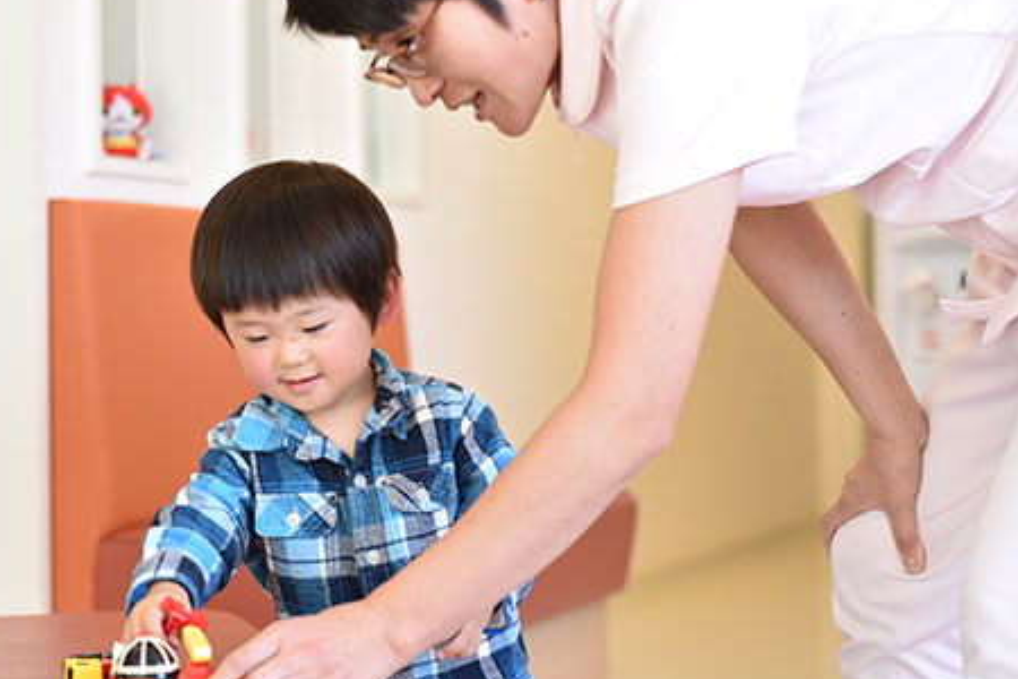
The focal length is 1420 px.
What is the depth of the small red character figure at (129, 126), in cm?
276.6
